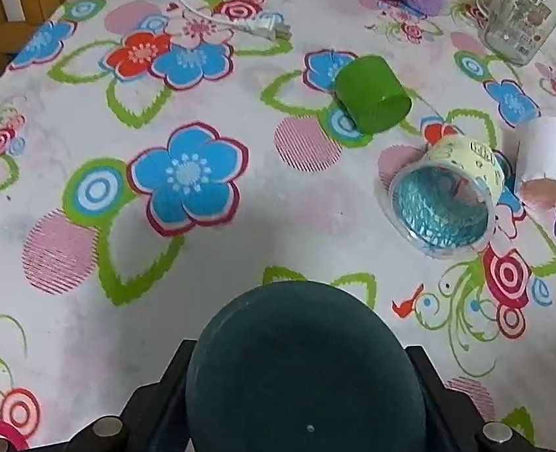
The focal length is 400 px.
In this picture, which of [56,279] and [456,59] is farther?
[456,59]

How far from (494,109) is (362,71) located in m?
0.185

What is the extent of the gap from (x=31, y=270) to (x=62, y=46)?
0.232m

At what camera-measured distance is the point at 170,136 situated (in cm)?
29.2

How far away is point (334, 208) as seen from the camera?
28.4 cm

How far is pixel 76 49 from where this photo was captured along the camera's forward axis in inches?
12.85

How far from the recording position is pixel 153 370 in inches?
8.47

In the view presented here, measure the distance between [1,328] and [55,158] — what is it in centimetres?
13.1

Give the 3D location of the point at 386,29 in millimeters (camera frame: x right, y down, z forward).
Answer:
(121, -226, 411)

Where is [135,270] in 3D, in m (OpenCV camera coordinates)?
(-0.090, 0.027, 0.241)

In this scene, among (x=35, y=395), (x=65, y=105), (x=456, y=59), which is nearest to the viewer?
(x=35, y=395)

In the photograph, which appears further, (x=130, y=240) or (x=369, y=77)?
(x=369, y=77)

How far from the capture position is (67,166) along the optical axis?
267 millimetres

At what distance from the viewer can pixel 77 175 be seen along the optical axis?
0.266 m

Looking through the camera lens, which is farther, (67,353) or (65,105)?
(65,105)

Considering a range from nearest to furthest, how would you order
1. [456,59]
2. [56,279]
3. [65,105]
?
1. [56,279]
2. [65,105]
3. [456,59]

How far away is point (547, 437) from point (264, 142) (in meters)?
0.317

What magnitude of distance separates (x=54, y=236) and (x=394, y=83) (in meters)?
0.273

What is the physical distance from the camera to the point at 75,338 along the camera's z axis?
21.5 centimetres

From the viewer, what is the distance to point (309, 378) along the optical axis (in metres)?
0.079

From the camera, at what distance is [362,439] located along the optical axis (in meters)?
0.074

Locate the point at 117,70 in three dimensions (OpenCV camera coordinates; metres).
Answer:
(-0.143, -0.138, 0.319)

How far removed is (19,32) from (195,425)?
0.833 metres
